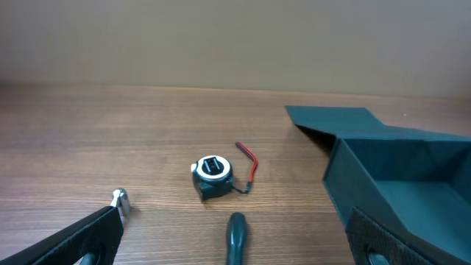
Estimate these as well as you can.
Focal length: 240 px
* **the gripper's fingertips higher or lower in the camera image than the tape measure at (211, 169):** lower
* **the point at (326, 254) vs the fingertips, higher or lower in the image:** lower
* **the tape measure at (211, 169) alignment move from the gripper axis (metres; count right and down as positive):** -0.031, 0.107
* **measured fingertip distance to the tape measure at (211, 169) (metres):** 0.218
